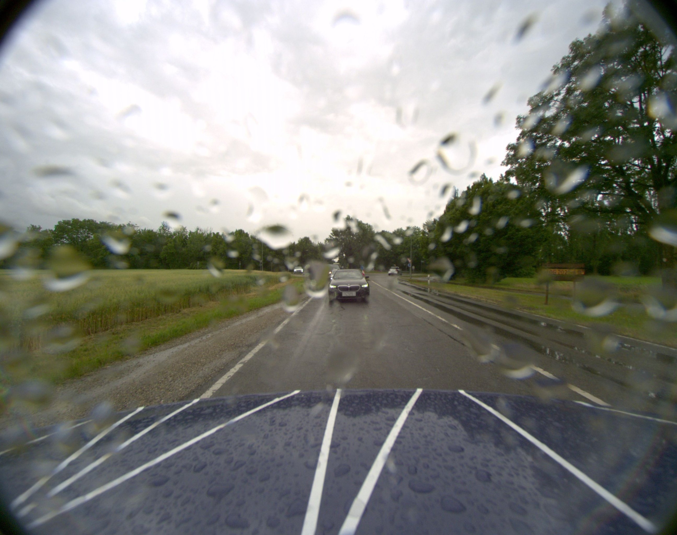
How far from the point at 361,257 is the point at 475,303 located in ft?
129

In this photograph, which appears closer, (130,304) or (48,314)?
(48,314)

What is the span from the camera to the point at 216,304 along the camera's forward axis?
11.4 m

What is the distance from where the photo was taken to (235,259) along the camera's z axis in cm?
6463

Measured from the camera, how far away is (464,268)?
88.5 ft

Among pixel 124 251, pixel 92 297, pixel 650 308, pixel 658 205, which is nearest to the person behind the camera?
pixel 92 297

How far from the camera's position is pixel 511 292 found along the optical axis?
652 inches

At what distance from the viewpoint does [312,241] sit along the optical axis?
236 ft

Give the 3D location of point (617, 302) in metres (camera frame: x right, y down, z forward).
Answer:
(14.16, 1.67, 12.12)

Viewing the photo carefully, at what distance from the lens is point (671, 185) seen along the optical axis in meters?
11.4

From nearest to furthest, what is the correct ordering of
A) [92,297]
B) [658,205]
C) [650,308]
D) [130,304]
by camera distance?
[130,304] < [92,297] < [650,308] < [658,205]

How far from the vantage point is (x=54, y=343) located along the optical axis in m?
5.77

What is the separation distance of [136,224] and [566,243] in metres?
123

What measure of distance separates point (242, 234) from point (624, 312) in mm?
70253

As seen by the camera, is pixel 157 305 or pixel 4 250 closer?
pixel 157 305

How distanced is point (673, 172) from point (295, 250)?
213ft

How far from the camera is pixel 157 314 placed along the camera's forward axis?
8.84 metres

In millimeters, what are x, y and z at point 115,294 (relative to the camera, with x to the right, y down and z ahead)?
(-7925, 869, 8412)

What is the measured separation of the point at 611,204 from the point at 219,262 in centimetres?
7283

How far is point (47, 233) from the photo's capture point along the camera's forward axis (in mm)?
74637

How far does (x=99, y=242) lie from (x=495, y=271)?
340 ft

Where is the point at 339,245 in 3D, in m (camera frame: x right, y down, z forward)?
(-0.15, -5.07, 49.28)
